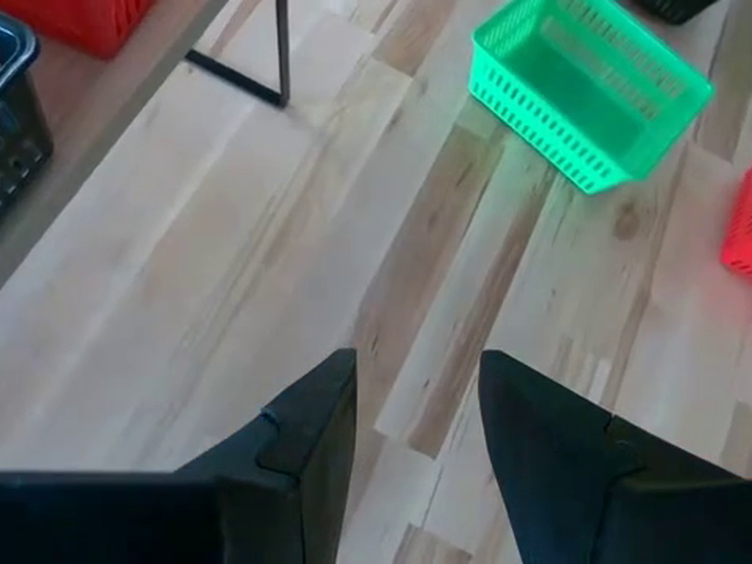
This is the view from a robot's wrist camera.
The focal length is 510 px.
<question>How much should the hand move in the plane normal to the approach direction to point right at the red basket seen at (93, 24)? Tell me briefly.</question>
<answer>Go 4.4 inches left and 3.2 inches up.</answer>
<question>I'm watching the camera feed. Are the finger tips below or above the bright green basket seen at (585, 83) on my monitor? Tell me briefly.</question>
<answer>In the photo, the finger tips are below the bright green basket seen at (585, 83).</answer>
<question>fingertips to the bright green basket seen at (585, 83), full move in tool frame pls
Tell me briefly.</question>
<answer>Move 6.3 inches right, 2.8 inches up and 14.3 inches forward.</answer>
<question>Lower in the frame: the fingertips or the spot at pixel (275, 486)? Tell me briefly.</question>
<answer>The spot at pixel (275, 486) is lower in the frame.</answer>
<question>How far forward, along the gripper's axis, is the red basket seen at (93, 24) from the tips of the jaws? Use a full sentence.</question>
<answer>In the gripper's forward direction, the gap from the tips to the red basket seen at (93, 24) measures 3.9 inches.</answer>
